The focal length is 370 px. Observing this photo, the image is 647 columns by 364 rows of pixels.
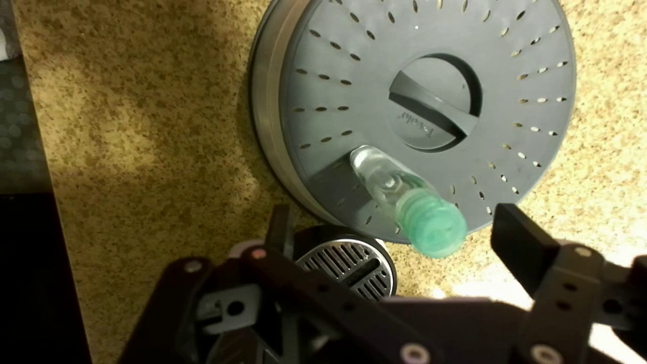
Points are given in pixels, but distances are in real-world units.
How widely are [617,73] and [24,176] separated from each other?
0.690m

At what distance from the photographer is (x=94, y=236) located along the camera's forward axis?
13.01 inches

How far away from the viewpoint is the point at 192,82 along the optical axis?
30.7cm

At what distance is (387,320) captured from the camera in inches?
3.09

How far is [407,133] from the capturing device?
258mm

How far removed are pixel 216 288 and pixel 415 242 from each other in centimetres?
8.1

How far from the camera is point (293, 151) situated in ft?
0.822

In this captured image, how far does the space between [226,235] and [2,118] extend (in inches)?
13.70

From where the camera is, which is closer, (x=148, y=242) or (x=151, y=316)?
(x=151, y=316)

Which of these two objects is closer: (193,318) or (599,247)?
(193,318)

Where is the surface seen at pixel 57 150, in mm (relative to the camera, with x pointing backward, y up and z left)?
(-308, 27, 222)

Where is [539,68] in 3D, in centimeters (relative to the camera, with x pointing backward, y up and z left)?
(-25.4, 7.9, -14.6)

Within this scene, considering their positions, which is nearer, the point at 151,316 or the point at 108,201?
the point at 151,316

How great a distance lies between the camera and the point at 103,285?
0.343 metres

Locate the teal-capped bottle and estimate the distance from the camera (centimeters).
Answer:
[398,193], 17.5 centimeters

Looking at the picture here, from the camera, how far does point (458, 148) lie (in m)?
0.263

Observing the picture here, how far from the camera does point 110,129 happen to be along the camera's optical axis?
0.309 metres

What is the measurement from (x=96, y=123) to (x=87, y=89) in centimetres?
2.7
